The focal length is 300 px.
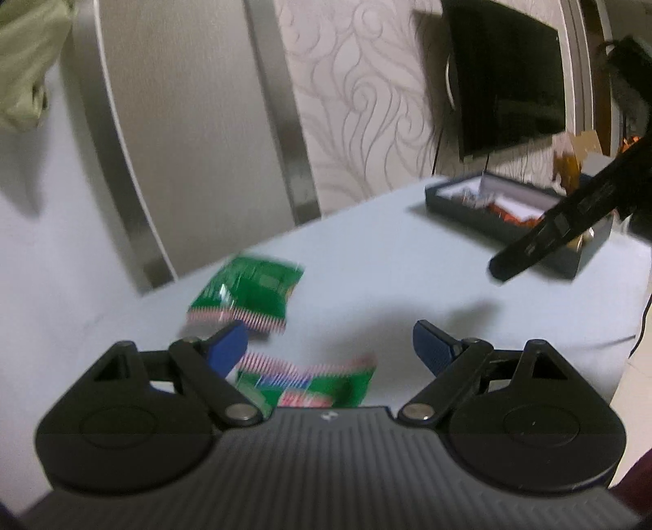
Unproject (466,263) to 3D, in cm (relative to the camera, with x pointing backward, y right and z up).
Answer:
(-37.5, 18.1, -1.7)

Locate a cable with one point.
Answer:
[643, 326]

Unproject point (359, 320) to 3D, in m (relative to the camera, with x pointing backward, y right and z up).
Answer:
(-0.325, 0.031, -0.076)

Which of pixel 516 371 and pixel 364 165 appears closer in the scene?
pixel 516 371

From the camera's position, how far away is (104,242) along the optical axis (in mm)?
496

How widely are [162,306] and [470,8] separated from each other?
1056mm

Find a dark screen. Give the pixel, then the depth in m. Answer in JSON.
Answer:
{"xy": [509, 77], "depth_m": 0.764}

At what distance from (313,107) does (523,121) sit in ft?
2.648

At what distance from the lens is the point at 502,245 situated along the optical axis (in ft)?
1.276

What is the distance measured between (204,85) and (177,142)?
115mm

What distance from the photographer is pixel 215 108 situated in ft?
1.581

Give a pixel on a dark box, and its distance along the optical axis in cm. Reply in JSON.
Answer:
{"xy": [456, 203], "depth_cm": 44.9}

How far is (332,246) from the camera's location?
48.2cm

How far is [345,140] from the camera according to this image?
68.9cm

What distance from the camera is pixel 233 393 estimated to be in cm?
6.9

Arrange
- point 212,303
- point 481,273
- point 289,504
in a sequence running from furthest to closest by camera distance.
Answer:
point 481,273 → point 212,303 → point 289,504

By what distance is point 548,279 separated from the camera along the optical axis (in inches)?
12.06

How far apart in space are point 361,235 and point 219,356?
1.334ft

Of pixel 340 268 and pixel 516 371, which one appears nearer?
pixel 516 371

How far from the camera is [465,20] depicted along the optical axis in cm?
60.5
